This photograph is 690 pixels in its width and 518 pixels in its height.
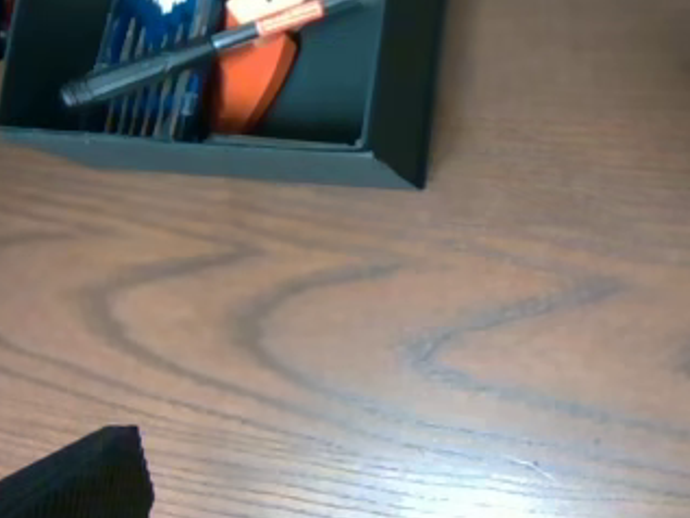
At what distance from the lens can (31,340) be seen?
1.455 feet

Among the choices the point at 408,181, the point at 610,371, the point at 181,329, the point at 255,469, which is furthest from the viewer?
the point at 181,329

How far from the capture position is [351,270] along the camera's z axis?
1.240ft

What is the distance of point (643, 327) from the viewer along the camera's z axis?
32.0 cm

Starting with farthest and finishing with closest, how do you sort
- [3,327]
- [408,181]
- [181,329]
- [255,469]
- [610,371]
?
[3,327]
[181,329]
[255,469]
[408,181]
[610,371]

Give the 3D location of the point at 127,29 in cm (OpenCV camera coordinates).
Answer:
(-12.1, -13.1, 42.5)

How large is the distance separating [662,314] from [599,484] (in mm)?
85

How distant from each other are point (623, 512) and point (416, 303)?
0.140 m

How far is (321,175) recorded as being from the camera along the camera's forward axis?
0.360 m

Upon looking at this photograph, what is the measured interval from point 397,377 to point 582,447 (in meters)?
0.097

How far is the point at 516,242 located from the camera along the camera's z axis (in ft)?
1.141

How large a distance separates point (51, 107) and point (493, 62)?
23.3cm

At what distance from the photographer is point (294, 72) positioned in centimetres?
40.3

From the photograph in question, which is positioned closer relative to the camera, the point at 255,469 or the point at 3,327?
the point at 255,469

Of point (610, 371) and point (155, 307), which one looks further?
point (155, 307)

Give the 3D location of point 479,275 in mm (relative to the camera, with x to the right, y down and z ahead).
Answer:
(69, 8, 352)

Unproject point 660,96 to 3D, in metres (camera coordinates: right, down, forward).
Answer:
(0.158, -0.082, 0.330)

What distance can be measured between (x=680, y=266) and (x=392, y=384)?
0.154 m

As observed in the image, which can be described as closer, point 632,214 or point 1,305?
point 632,214

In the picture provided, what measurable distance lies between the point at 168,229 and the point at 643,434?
0.908 ft

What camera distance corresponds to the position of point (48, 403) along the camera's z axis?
433mm

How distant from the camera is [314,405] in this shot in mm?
376

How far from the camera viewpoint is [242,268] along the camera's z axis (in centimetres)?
40.1
